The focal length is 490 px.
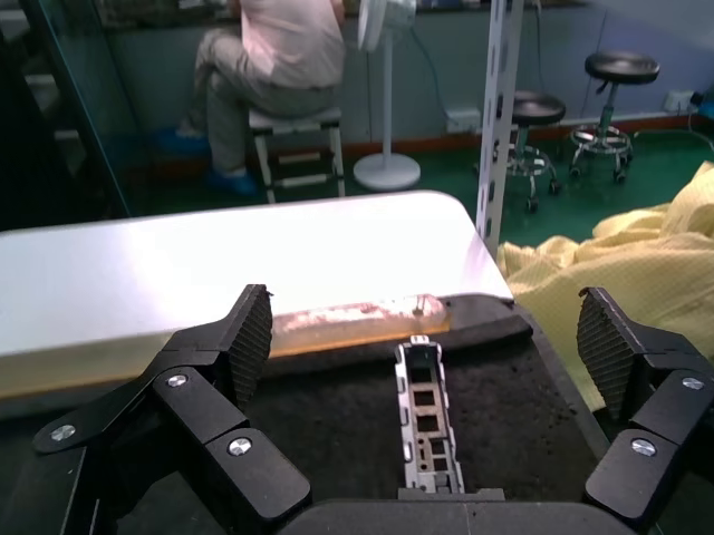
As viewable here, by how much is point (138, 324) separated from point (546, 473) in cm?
35.8

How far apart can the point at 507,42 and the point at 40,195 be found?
167.1 cm

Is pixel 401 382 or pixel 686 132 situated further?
pixel 686 132

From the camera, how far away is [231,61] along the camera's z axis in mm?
1935

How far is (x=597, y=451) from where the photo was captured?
306 millimetres

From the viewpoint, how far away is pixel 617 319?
0.408ft

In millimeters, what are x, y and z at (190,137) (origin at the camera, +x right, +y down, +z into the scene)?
(-774, -607, 2349)

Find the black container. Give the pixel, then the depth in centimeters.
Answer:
(291, 436), 33.0 centimeters

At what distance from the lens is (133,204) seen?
186.9 cm

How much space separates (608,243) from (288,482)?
557 mm

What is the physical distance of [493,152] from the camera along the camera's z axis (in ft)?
1.694

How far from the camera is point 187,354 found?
11.6cm

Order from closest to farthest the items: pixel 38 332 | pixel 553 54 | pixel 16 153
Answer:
pixel 38 332
pixel 16 153
pixel 553 54

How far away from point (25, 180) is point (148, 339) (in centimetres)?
152.5

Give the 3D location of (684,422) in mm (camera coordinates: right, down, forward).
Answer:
(60, 28, 83)

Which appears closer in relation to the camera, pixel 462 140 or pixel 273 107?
pixel 273 107

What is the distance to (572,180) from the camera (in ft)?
7.710

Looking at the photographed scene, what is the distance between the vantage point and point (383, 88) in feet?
7.719
